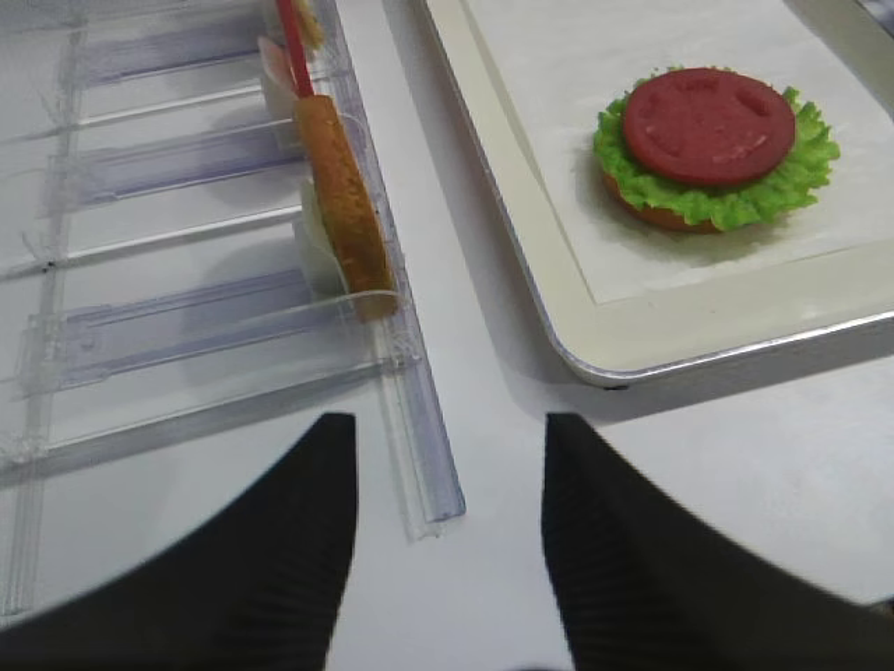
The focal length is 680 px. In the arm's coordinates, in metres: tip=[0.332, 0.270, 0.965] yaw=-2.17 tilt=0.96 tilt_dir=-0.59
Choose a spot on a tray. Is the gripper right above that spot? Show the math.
Tray: at (559, 337)
Spot straight below the gripper: (459, 625)
Gap right in the picture ≈ 0.048 m
Gap up in the picture ≈ 0.111 m
Picture right, in the arm's axes = (cos(yaw), sin(yaw)) = (cos(-2.17), sin(-2.17)) = (-0.564, -0.826)
Picture up, in the arm's axes = (-sin(yaw), cos(yaw)) = (0.826, -0.564)
Move = gap right × picture right + gap up × picture up = 0.048 × (-0.564, -0.826) + 0.111 × (0.826, -0.564) = (0.065, -0.102) m
Target = tip + move = (0.332, 0.270) + (0.065, -0.102) = (0.397, 0.168) m
Length of the move = √(0.065² + (-0.102)²) = 0.121 m
Lined up (within 0.02 m)? 0.121 ≥ 0.02, so no
